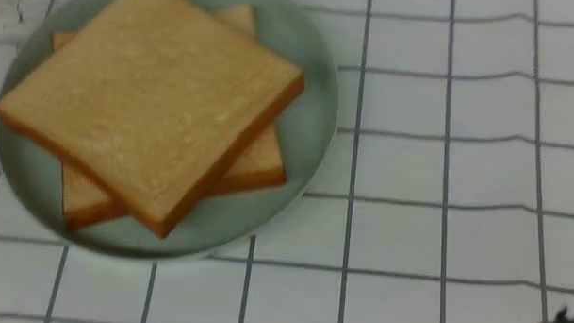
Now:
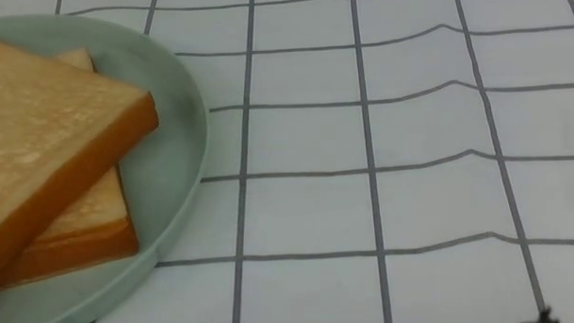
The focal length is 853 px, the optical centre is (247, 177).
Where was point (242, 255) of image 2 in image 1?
[353, 195]
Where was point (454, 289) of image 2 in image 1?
[489, 240]
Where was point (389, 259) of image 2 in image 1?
[450, 212]
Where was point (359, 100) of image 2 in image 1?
[446, 74]
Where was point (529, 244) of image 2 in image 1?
[543, 214]
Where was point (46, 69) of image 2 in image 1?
[228, 39]
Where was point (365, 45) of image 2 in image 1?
[457, 21]
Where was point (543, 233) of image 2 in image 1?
[554, 207]
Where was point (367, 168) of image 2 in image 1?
[444, 136]
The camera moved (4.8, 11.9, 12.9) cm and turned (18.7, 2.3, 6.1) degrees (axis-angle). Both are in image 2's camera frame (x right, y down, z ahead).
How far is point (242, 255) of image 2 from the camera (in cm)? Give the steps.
Same point in image 1: (353, 195)
Lens distortion: small
With the camera's turn undone = (353, 195) rotated by (-18.7, -2.3, -6.1) degrees = (340, 474)
Shift in y = 474 - 255 = 219 px
Pixels from centre = 474 - 177 = 297 px
Depth = (focal length × move down - pixels from centre × move ahead) / shift = (853 × 11.9 - 297 × 12.9) / 219 = (10150.7 - 3831.3) / 219 = 6319.4 / 219 = 28.9 cm
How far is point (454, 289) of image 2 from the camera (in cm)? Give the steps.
Same point in image 1: (489, 240)
Lens distortion: small
With the camera's turn undone = (489, 240) rotated by (-18.7, -2.3, -6.1) degrees = (490, 507)
Shift in y = 507 - 289 = 218 px
Pixels from centre = 507 - 177 = 330 px
Depth = (focal length × move down - pixels from centre × move ahead) / shift = (853 × 11.9 - 330 × 12.9) / 218 = (10150.7 - 4257) / 218 = 5893.7 / 218 = 27.0 cm
